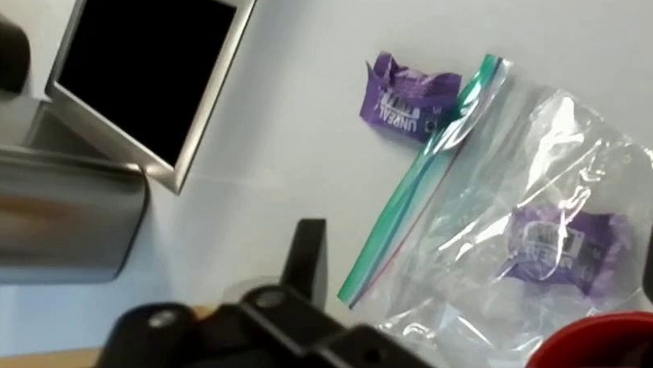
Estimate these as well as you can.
Q1. From where the camera stands, is point (301, 264) or the purple wrapped sweet at (563, 246) closer? Return JSON.
A1. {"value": "point (301, 264)"}

Q2. Range to point (614, 292) (m)? Return JSON.
A2. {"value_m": 0.291}

Q3. Estimate the camera's range to point (365, 11). (Unit: m) Return JSON.
A3. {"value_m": 0.422}

Q4. What's the spatial distance between point (26, 274) and the purple wrapped sweet at (563, 246) (m)? Return JSON.
A4. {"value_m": 0.422}

Q5. How far away does point (440, 361) sit from the point where this was shot (m)? Return JSON.
A5. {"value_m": 0.348}

